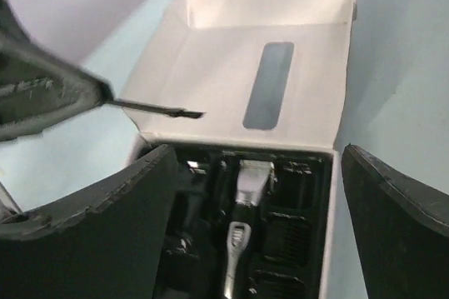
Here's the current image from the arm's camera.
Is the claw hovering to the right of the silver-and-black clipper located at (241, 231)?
yes
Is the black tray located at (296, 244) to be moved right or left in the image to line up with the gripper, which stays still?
left
